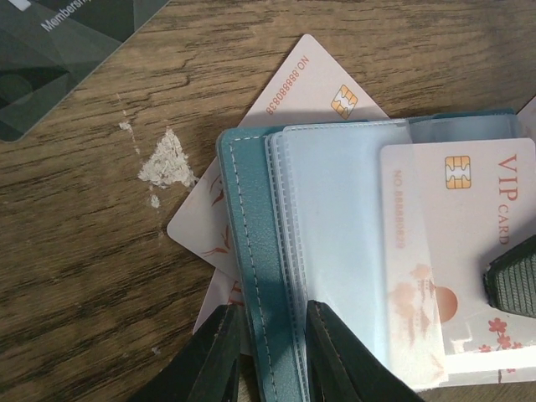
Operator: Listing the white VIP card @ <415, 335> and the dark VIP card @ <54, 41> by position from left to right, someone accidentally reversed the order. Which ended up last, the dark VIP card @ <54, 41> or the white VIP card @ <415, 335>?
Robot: the dark VIP card
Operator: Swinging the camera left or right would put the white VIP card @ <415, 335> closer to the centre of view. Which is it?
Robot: right
